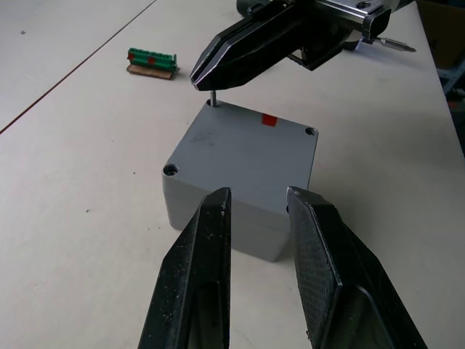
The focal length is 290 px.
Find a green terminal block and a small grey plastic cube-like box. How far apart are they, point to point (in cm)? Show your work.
Green terminal block: at (139, 57), depth ~ 28.0 cm
Small grey plastic cube-like box: at (251, 152), depth ~ 16.0 cm
Difference across the image ~ 14.4 cm
Depth difference = 28.0 - 16.0 = 12.0 cm
Straight-line distance = sqrt(difference across the image**2 + depth difference**2) = sqrt(14.4**2 + 12.0**2) = 18.7 cm
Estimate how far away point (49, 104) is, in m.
0.248
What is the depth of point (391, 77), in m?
0.339
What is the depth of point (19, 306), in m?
0.154
